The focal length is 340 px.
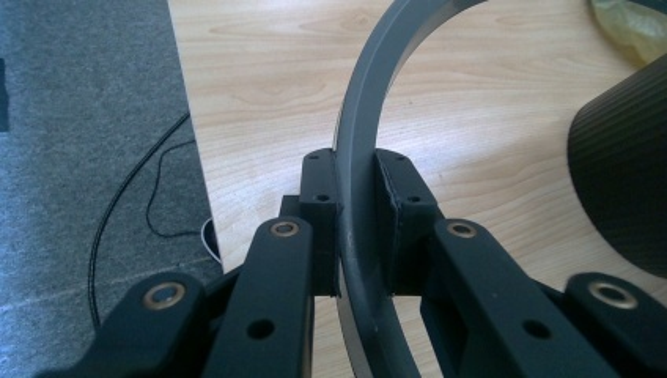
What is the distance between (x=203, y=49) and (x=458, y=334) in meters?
0.277

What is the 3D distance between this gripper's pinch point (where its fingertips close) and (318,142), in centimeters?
16.7

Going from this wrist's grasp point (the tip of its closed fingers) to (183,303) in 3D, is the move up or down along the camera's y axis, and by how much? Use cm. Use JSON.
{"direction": "down", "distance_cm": 2.4}

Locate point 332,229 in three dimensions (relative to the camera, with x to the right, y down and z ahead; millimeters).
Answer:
(0, 10, 85)

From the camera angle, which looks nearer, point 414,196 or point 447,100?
point 414,196

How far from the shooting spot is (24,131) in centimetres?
80.1

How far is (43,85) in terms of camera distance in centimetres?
84.1

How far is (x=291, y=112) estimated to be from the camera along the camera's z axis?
0.273 m

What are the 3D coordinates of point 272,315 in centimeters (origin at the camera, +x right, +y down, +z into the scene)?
(-1.0, 2.0, 5.5)

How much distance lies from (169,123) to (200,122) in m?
0.727

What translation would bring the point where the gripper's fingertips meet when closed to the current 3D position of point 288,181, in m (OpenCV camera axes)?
(-0.038, -0.001, 0.147)

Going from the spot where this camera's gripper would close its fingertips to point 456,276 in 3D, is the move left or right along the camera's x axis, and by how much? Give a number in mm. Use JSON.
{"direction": "right", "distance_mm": 19}

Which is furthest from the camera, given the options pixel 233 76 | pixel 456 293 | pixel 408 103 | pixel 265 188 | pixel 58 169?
pixel 58 169

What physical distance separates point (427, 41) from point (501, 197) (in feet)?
0.539

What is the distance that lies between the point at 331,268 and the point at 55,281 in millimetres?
894

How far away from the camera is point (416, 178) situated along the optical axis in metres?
0.092

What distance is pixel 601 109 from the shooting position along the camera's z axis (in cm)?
31.3

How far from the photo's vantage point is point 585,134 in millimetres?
317

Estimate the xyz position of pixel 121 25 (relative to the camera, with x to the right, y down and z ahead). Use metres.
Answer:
(-0.585, -0.451, 0.936)

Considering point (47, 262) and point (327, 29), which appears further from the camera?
point (47, 262)

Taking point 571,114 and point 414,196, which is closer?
point 414,196

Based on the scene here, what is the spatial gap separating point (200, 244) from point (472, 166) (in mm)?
701

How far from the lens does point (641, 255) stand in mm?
294

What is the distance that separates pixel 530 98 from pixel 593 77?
0.331ft

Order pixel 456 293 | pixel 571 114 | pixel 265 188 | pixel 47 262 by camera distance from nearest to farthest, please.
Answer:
pixel 456 293, pixel 265 188, pixel 571 114, pixel 47 262

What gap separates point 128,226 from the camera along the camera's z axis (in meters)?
0.794

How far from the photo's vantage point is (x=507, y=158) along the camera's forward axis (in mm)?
312
